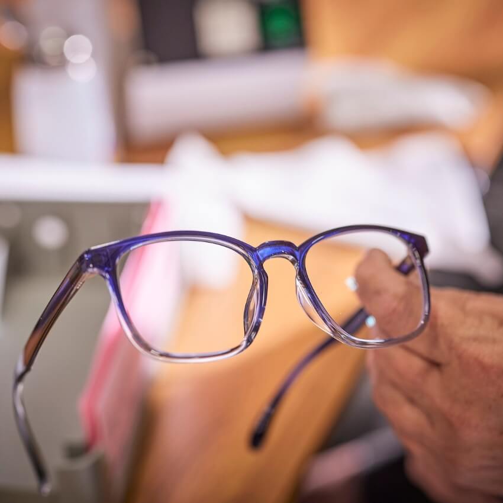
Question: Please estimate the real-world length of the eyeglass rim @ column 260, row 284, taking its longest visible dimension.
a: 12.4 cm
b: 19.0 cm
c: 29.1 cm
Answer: a: 12.4 cm

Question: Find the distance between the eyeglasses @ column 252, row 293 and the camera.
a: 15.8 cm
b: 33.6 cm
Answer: b: 33.6 cm

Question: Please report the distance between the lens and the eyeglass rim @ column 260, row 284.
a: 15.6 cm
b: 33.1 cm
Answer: b: 33.1 cm

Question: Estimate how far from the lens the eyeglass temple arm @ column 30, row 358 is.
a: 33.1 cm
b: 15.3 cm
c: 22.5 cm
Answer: a: 33.1 cm

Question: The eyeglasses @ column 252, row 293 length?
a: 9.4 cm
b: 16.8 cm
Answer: b: 16.8 cm

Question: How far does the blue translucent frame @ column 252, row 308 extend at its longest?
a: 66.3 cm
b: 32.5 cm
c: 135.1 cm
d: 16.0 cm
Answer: d: 16.0 cm

